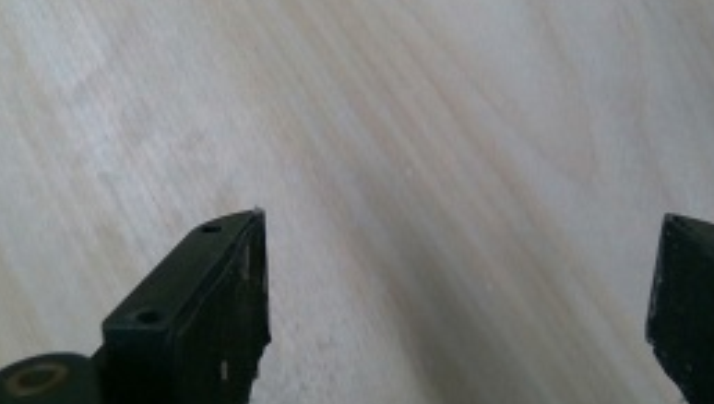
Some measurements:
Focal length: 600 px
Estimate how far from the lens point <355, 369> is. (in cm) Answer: 14.1 cm
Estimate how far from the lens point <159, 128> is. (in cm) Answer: 15.0 cm
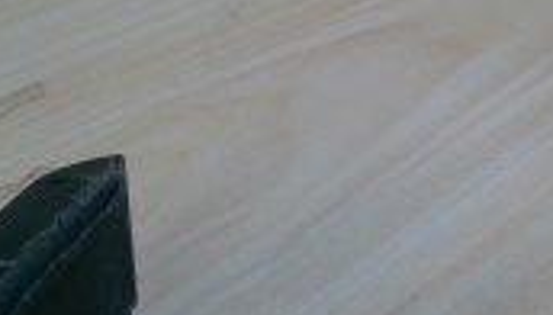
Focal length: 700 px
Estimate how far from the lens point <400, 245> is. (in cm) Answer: 15.9 cm
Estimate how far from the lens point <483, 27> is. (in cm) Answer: 19.9 cm
